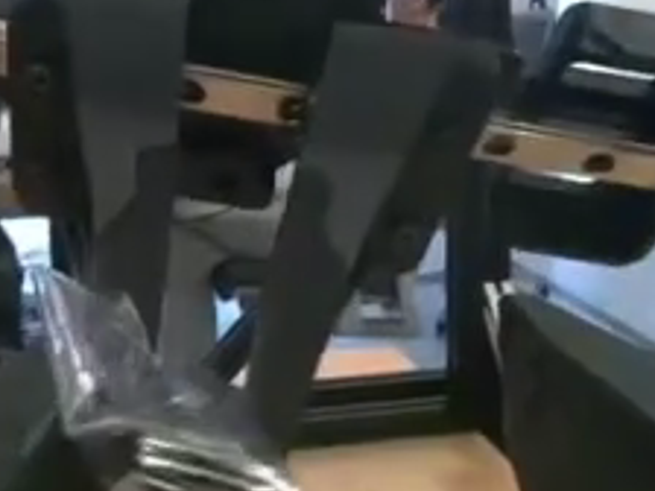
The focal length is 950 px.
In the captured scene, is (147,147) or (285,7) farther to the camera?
(285,7)

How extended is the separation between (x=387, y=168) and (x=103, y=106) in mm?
48

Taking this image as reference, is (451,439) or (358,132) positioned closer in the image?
(358,132)

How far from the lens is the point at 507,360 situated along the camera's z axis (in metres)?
0.104

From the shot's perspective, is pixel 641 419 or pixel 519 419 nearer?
pixel 641 419

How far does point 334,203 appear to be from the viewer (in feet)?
0.505

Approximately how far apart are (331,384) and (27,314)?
237 mm

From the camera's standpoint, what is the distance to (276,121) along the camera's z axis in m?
0.182

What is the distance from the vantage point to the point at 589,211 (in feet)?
0.684

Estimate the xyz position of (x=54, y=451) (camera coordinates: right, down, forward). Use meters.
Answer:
(-0.021, 0.016, 0.072)

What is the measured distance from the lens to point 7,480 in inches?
2.49

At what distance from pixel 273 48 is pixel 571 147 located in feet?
0.200

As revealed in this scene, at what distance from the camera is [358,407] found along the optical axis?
690 mm

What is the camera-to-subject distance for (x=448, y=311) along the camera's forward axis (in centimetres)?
68.1

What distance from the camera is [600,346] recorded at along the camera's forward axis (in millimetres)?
93

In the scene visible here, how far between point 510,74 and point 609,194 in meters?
0.038

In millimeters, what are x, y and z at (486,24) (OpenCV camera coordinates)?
(105, -147, 629)
